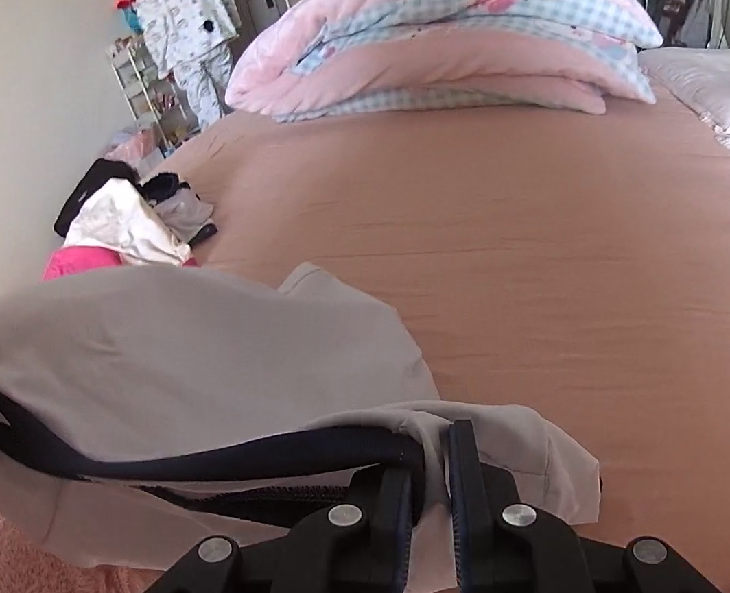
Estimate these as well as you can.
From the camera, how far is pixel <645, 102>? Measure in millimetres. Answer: 612
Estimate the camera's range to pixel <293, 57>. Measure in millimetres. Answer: 842
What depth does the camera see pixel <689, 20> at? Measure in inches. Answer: 51.4
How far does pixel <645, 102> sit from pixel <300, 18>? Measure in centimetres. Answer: 72.5
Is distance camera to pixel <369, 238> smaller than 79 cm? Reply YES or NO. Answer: YES
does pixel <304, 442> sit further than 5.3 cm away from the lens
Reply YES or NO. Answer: YES
